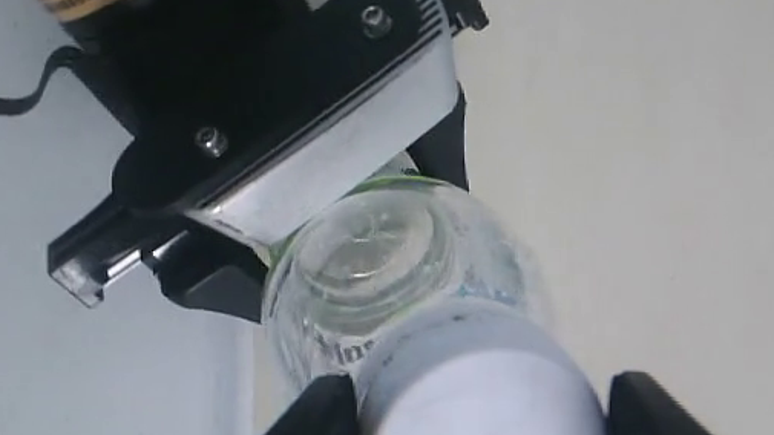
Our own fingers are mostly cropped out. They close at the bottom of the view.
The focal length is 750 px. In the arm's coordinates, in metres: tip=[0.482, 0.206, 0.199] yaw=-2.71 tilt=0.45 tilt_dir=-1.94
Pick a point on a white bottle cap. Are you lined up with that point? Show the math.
White bottle cap: pixel (485, 426)
Spot straight below the gripper: (299, 273)
Gap right in the image ≈ -0.006 m (measured in the arm's xy plane; from this camera angle, the point appears right of the landing spot)
Gap up in the image ≈ 0.006 m (measured in the arm's xy plane; from this camera angle, the point appears below the landing spot)
Image right, in the arm's axes = (cos(yaw), sin(yaw)) = (cos(-2.71), sin(-2.71)) = (-0.908, -0.418)
Image up, in the arm's axes = (-sin(yaw), cos(yaw)) = (0.418, -0.908)
Move = gap right × image right + gap up × image up = -0.006 × (-0.908, -0.418) + 0.006 × (0.418, -0.908) = (0.008, -0.003) m
Goal = tip + move = (0.482, 0.206) + (0.008, -0.003) = (0.490, 0.203) m
Distance to move = √(0.008² + (-0.003)²) = 0.009 m
Lined up (within 0.02 m)? 0.009 < 0.02, so yes
